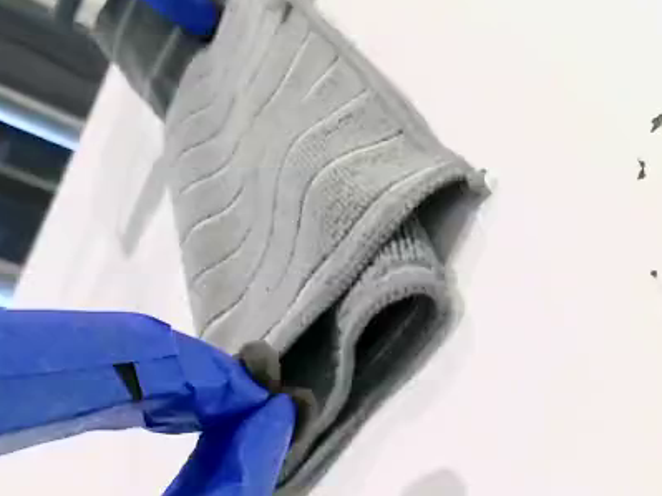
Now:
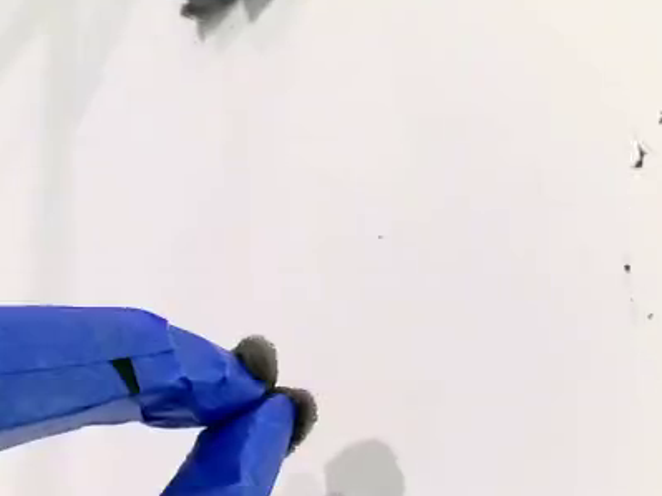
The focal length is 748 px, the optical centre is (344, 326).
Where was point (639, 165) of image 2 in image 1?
[642, 174]
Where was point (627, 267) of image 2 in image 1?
[654, 273]
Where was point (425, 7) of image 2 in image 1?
[420, 105]
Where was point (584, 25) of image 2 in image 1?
[563, 72]
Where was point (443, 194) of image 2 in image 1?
[463, 259]
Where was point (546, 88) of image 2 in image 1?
[540, 136]
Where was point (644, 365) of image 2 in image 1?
out of view
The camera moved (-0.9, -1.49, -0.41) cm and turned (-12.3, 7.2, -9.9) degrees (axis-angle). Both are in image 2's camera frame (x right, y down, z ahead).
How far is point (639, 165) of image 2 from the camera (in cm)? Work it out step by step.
Match in image 1: (642, 174)
Lens distortion: small
With the camera's turn undone = (642, 174) rotated by (12.3, -7.2, 9.9) degrees = (588, 56)
Parallax in y = 56 - 165 = -109 px
Pixels from centre = 56 - 326 = -270 px
Depth = (focal length × move down - pixels from centre × move ahead) / parallax = (748 × (-1.49) - (-270) × (-0.41)) / (-109) = (-1114.52 - 110.7) / (-109) = -1225.22 / (-109) = 11.2 cm
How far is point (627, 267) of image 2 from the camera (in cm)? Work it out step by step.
Match in image 1: (654, 273)
Lens distortion: small
With the camera's turn undone = (654, 273) rotated by (12.3, -7.2, 9.9) degrees = (575, 160)
Parallax in y = 160 - 267 = -107 px
Pixels from centre = 160 - 326 = -166 px
Depth = (focal length × move down - pixels from centre × move ahead) / parallax = (748 × (-1.49) - (-166) × (-0.41)) / (-107) = (-1114.52 - 68.06) / (-107) = -1182.58 / (-107) = 11.1 cm
